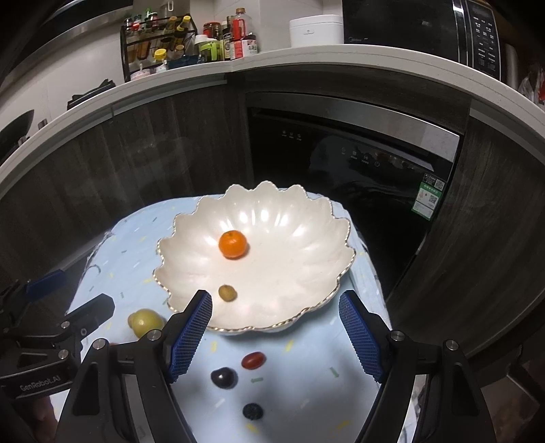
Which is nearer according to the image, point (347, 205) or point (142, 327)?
point (142, 327)

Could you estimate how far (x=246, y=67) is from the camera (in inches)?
17.13

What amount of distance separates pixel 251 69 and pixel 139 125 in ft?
1.15

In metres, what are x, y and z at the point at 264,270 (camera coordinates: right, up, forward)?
(-0.014, -0.053, 0.315)

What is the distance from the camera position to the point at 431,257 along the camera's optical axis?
0.34m

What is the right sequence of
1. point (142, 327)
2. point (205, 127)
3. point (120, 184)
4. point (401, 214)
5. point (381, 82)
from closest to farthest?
1. point (142, 327)
2. point (381, 82)
3. point (401, 214)
4. point (120, 184)
5. point (205, 127)

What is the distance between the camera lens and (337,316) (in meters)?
0.25

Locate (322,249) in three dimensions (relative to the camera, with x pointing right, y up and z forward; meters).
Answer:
(0.074, -0.021, 0.314)

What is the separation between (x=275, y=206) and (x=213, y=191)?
0.41 m

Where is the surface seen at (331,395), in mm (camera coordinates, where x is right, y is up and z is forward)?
(64, -177, 177)

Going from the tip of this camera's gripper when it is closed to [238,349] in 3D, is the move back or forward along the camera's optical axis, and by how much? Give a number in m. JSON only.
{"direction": "forward", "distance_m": 0.103}

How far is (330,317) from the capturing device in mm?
252

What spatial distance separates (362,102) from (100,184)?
2.193ft

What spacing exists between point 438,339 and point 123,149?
3.279ft

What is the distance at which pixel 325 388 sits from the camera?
0.18 metres

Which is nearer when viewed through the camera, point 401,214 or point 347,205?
point 401,214

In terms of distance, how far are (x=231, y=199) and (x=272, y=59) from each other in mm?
350

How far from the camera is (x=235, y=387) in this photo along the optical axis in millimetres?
193

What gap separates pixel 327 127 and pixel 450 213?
30.7 centimetres

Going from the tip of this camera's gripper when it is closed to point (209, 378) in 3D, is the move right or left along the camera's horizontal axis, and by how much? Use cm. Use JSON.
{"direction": "left", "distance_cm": 7.8}

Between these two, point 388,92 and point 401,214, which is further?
point 401,214

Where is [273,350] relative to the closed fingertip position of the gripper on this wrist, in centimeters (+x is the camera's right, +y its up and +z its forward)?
(-0.1, -10.3, 9.8)

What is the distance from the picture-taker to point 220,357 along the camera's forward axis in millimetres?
223

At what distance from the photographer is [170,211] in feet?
1.51

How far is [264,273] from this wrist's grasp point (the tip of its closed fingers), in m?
0.18

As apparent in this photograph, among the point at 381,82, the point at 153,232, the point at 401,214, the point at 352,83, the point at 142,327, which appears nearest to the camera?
the point at 142,327

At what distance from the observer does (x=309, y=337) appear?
0.773 feet
